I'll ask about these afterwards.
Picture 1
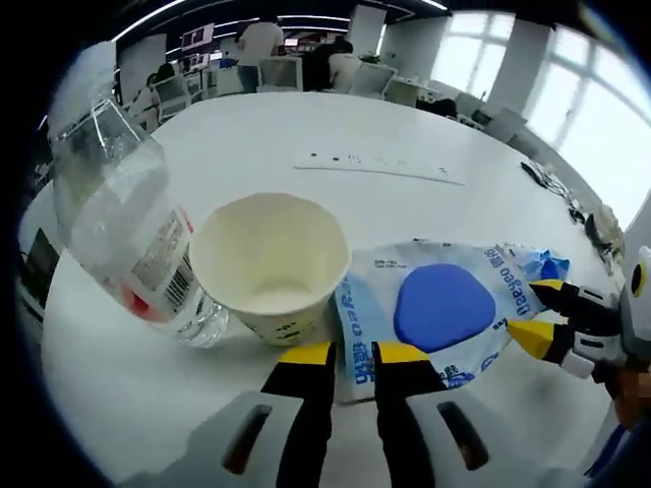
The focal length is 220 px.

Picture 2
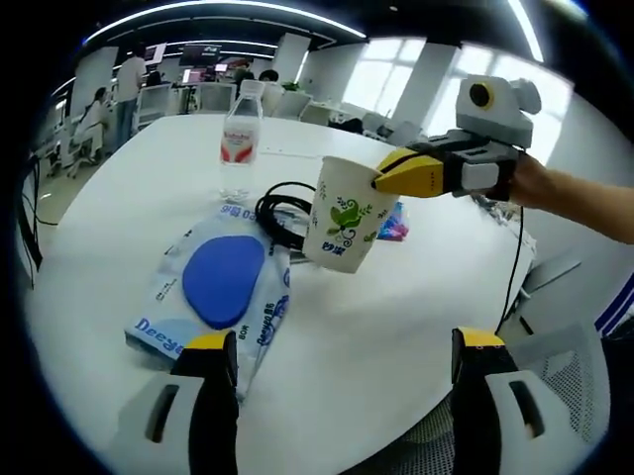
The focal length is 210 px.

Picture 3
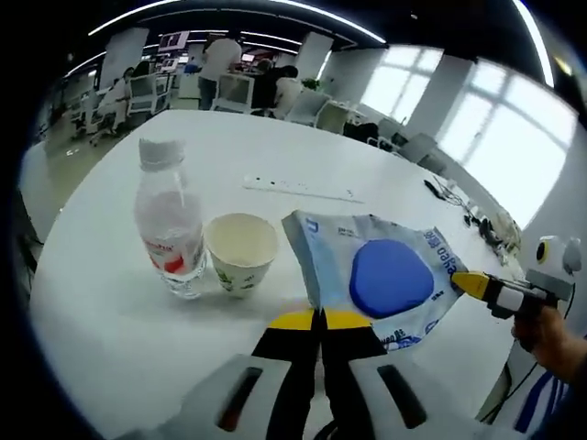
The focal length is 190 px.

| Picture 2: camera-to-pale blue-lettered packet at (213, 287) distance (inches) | 6.3 |
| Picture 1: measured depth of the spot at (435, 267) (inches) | 7.2 |
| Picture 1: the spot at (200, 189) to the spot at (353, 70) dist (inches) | 70.9 |
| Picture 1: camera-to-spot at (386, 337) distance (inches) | 5.6 |
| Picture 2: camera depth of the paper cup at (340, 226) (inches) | 6.1 |
